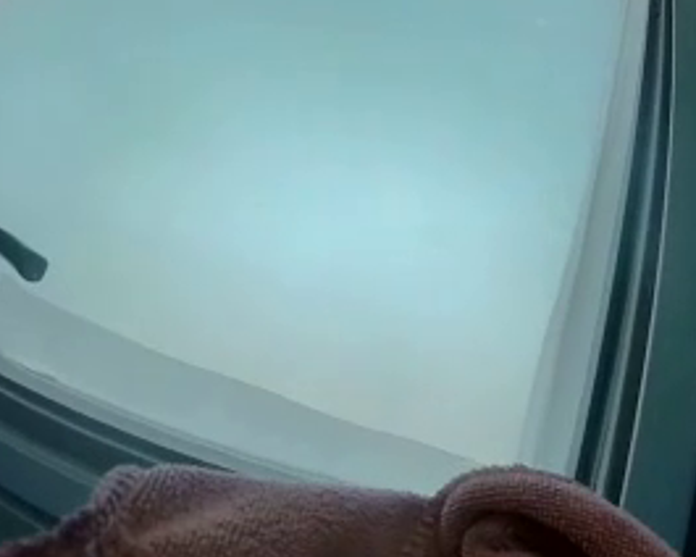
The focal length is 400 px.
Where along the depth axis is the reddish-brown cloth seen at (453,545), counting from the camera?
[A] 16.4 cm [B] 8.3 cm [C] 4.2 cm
B

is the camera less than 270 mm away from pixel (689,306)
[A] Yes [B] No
A

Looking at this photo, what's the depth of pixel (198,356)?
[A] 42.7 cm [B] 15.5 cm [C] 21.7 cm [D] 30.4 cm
C

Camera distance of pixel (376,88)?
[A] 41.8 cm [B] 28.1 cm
B

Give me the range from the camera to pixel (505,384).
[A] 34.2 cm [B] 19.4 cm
B

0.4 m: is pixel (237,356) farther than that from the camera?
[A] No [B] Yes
A

